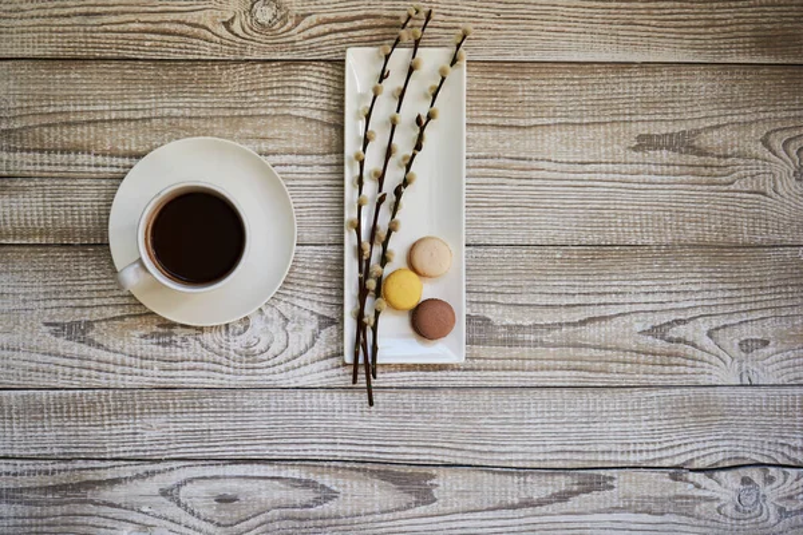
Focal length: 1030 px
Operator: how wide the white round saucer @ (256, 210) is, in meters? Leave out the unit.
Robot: 0.152
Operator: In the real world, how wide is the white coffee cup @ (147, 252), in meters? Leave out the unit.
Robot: 0.082
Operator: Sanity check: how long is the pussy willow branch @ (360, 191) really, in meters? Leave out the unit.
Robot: 0.322
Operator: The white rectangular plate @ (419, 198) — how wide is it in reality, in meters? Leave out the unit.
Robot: 0.097
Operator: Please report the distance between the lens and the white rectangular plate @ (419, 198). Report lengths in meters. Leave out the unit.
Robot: 0.852
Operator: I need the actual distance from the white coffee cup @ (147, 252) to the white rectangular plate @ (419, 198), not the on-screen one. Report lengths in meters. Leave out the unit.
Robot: 0.222
